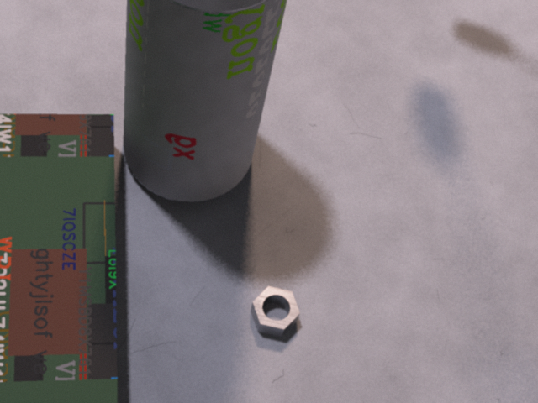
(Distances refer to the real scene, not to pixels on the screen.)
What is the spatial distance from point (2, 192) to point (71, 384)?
0.080 m

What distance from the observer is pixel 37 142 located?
1.473 ft

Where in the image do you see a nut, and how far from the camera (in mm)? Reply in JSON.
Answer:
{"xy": [278, 299], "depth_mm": 453}

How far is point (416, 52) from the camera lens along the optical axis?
52.2 cm

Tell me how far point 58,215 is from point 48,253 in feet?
0.053

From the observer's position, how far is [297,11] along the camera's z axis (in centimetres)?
52.4

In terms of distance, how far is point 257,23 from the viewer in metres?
0.372

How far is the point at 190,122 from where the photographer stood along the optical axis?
1.361ft

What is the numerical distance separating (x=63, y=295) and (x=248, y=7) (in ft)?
0.428

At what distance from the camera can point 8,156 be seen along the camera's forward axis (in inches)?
17.51

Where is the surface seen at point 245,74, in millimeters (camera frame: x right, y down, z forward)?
(-8, -43, 395)

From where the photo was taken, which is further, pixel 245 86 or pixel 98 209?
pixel 98 209

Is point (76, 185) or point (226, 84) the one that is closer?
point (226, 84)

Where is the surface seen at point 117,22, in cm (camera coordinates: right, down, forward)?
(-6.6, -7.8, 51.0)

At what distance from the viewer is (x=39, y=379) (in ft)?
1.331

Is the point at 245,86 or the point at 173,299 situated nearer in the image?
the point at 245,86

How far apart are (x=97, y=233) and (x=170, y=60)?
8.2cm

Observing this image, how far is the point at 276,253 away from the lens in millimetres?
467
